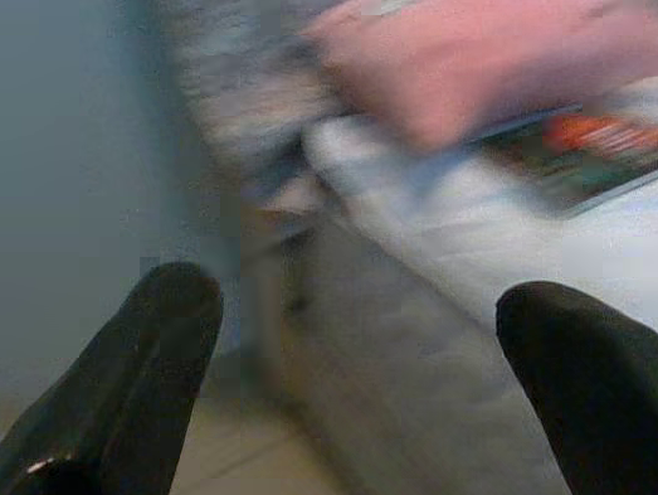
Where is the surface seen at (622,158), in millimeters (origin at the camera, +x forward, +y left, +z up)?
(499, -284, 86)

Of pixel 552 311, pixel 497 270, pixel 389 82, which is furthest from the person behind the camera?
pixel 389 82

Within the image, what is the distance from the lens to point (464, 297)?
0.458 meters

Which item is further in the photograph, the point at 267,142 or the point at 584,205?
the point at 267,142

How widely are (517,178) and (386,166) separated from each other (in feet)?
0.441

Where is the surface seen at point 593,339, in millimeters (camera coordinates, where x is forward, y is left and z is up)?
(76, -39, -14)

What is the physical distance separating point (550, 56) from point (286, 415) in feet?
2.263

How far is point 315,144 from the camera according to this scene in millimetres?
602

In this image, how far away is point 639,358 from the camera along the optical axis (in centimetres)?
7.0

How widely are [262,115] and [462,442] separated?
415 mm

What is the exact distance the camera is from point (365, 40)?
0.554 metres

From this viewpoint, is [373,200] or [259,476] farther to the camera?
[259,476]

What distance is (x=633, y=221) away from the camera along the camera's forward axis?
0.432 metres

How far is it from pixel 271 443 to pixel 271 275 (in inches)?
11.70

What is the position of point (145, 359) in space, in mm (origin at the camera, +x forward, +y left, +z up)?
(67, 24, -15)

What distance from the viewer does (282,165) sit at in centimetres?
62.2

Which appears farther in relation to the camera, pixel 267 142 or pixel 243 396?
pixel 243 396

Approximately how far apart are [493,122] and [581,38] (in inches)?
5.30

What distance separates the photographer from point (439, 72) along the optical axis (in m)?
0.494

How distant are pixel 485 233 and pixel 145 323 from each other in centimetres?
42.5

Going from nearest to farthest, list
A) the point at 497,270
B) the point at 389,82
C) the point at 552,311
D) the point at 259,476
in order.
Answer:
the point at 552,311 → the point at 497,270 → the point at 389,82 → the point at 259,476

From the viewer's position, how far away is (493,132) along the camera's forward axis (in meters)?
0.536

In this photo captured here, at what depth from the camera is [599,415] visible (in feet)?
0.243
